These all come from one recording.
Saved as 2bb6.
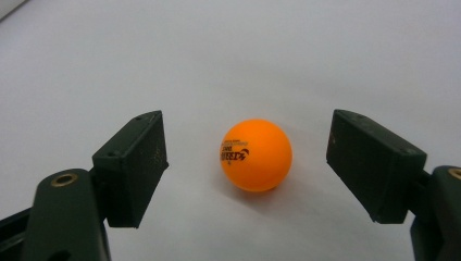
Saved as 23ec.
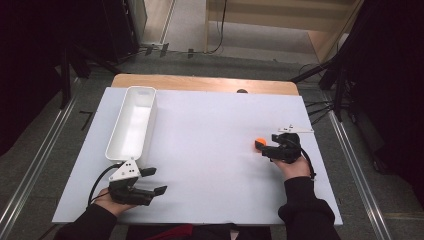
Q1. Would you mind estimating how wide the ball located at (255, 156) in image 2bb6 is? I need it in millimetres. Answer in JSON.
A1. {"answer_mm": 37}

